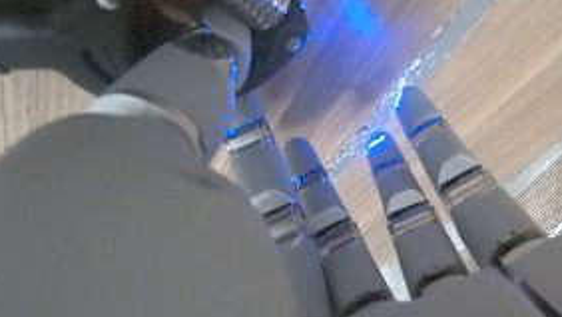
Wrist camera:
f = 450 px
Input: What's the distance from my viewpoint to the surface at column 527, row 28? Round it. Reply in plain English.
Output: About 17 centimetres.
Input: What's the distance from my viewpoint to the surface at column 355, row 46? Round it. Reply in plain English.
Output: About 15 centimetres.
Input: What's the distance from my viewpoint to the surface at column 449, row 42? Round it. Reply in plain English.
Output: About 16 centimetres.
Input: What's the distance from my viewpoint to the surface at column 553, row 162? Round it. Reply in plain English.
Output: About 34 centimetres.
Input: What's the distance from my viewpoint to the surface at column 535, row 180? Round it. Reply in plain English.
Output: About 37 centimetres.
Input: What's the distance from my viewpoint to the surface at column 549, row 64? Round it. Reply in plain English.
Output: About 20 centimetres.
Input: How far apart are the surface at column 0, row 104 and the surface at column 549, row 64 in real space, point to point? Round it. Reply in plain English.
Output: It comes to 21 centimetres.
